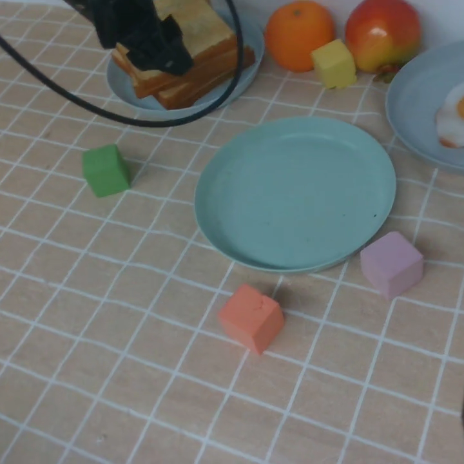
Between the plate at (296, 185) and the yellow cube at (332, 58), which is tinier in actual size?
The yellow cube
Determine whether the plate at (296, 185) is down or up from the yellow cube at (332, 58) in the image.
Down
